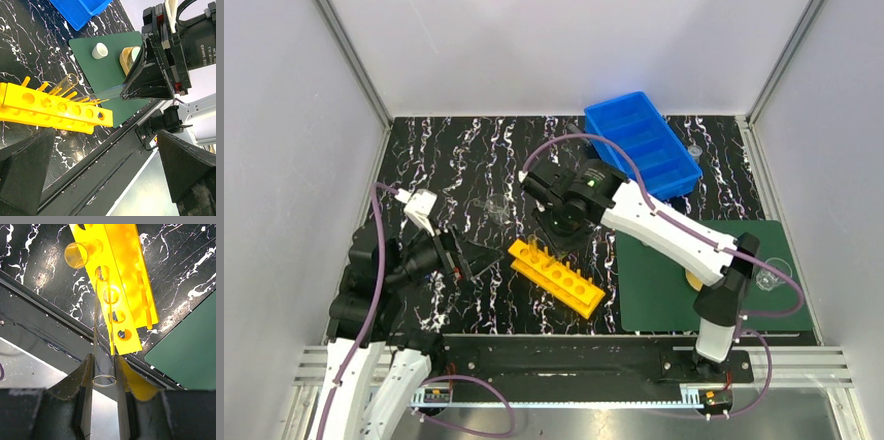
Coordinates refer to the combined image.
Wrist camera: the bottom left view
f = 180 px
As far as I can tell, point 162,294 is 32.4 cm from the camera.
Subtracting the depth of point 134,274 from that of point 6,300 gives 7.3 cm.
Looking through the camera, point 101,283 is about 20.5 cm away.
The range from the camera to point 93,393 is 9.4 cm.
Point 215,260 appears at a camera distance of 28.8 cm.
